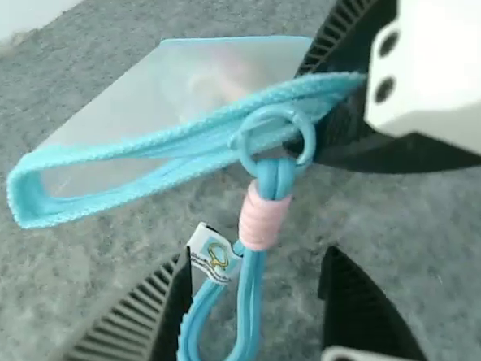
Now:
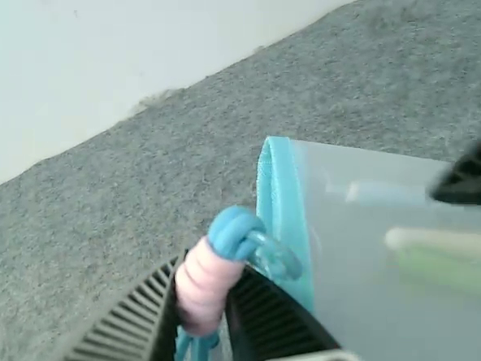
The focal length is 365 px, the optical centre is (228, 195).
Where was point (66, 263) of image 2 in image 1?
out of view
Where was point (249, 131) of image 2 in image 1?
[118, 70]
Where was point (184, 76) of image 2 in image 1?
[36, 14]
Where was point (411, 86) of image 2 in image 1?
[278, 0]
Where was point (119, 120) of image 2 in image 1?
out of view
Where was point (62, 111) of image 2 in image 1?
out of view
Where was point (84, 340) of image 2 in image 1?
on the gripper
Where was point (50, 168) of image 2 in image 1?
out of view
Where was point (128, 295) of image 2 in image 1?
on the gripper
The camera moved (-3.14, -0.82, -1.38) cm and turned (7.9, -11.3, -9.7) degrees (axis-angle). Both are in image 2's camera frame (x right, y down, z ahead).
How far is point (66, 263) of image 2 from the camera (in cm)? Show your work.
Match in image 1: out of view, so can't triangulate
Depth ≈ 29.3 cm
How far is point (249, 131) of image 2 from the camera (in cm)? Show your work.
Match in image 1: (118, 70)
Lens distortion: small
Corrected for the turn = (118, 70) rotated by (-7.9, 11.3, 9.7) degrees = (212, 117)
Parallax in x = 212 - 249 = -37 px
Pixels from centre = 212 - 228 = -16 px
Depth = (focal length × move right - pixels from centre × move ahead) / parallax = (365 × (-3.14) - (-16) × (-1.38)) / (-37) = (-1146.1 - 22.08) / (-37) = -1168.18 / (-37) = 31.6 cm
